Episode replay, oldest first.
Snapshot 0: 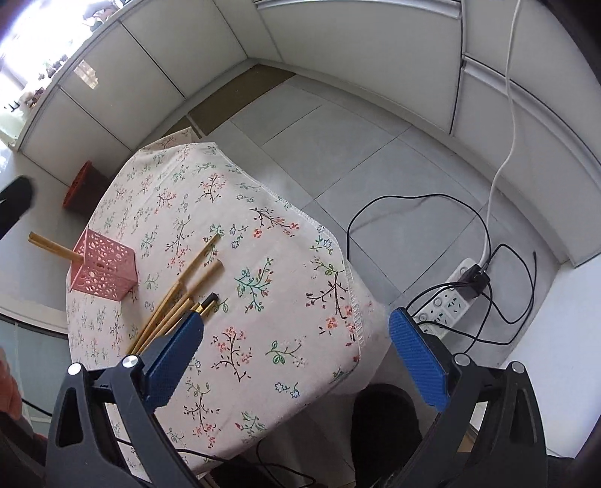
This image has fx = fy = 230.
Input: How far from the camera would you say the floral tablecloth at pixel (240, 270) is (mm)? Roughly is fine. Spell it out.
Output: two hundred thirty-five millimetres
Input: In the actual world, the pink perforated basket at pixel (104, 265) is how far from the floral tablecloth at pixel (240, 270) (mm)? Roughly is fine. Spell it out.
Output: two hundred ten millimetres
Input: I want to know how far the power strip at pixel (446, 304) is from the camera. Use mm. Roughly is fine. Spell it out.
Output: three hundred forty-five millimetres
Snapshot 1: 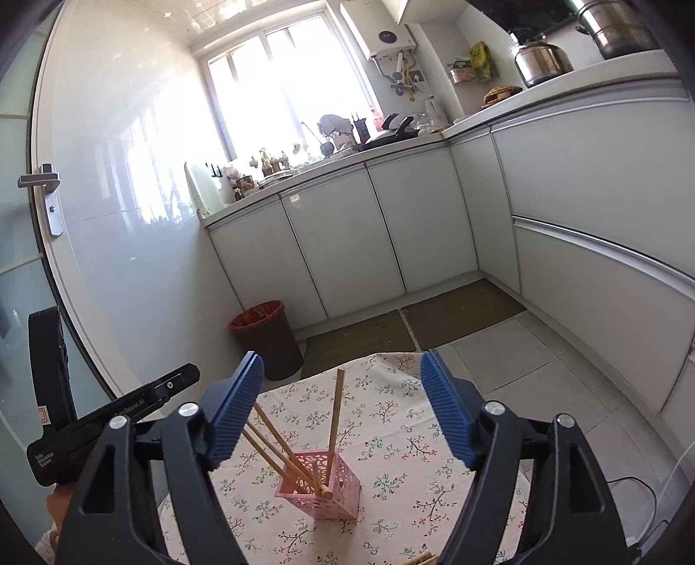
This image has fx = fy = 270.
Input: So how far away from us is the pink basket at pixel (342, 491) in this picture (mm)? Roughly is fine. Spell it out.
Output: two hundred sixty-two millimetres
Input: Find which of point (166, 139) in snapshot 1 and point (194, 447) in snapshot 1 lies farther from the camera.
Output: point (166, 139) in snapshot 1
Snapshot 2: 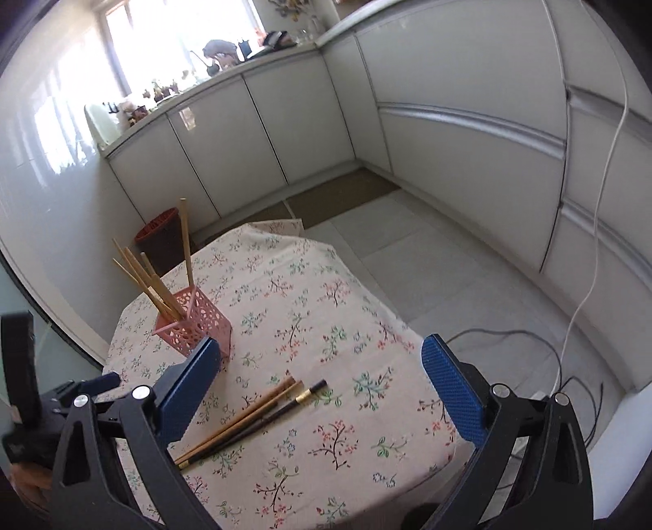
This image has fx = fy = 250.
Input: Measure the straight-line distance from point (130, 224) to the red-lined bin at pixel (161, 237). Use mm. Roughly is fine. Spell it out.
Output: two hundred sixty-three millimetres
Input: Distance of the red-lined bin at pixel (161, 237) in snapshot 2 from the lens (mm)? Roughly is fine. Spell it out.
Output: nine hundred thirteen millimetres
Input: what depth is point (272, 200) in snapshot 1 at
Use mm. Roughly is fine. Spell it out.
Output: one thousand one hundred eight millimetres
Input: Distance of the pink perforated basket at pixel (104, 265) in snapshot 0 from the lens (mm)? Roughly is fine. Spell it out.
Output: two hundred thirty-nine millimetres
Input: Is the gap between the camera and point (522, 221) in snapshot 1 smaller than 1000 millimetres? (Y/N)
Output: Y
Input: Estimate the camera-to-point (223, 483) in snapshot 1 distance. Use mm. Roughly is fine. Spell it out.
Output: three hundred sixty-seven millimetres
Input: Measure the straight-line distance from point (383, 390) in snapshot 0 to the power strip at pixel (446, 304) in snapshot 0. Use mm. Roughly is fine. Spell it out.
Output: one hundred ninety-one millimetres
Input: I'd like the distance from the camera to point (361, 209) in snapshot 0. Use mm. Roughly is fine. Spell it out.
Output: four hundred ninety-six millimetres
